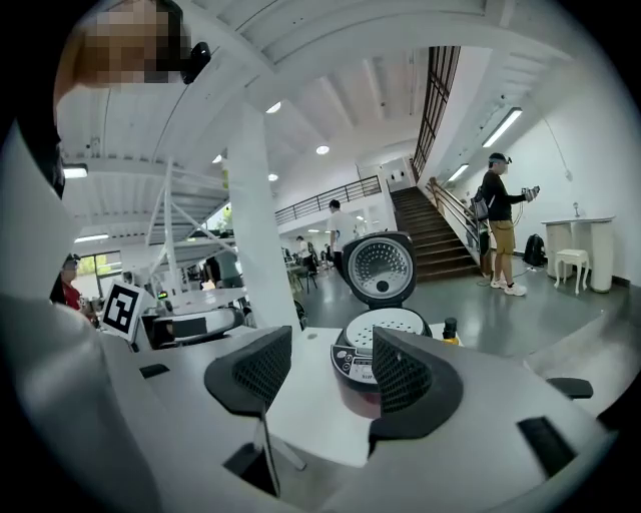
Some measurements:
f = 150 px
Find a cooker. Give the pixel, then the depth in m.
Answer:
(355, 380), 0.24 m
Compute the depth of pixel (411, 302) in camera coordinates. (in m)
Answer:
1.92 m
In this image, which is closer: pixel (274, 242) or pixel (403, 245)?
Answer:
pixel (403, 245)
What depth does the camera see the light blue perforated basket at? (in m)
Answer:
I can't find the light blue perforated basket in this picture.
